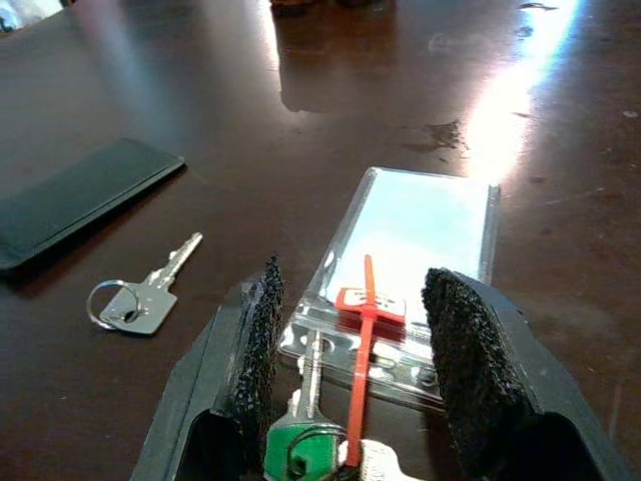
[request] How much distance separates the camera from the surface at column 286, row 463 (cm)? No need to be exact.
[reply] 10 cm
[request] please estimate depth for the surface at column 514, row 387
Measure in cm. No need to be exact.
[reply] 7 cm
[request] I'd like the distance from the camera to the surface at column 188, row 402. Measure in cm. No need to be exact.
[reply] 7 cm
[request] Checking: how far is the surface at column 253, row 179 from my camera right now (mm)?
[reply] 222 mm
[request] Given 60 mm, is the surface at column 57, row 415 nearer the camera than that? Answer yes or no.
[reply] no
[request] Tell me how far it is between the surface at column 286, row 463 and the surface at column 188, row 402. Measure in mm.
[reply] 50 mm
